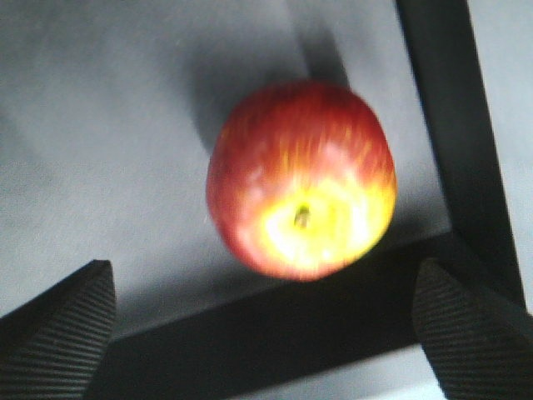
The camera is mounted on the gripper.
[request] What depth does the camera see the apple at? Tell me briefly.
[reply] The apple is at a depth of 13.5 centimetres.
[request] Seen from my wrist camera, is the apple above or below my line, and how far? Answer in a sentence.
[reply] In the gripper's own frame, the apple's up/down displacement from the approach line is 2.4 centimetres up.
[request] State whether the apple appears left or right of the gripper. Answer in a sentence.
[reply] To center on the apple, the arm must translate right.
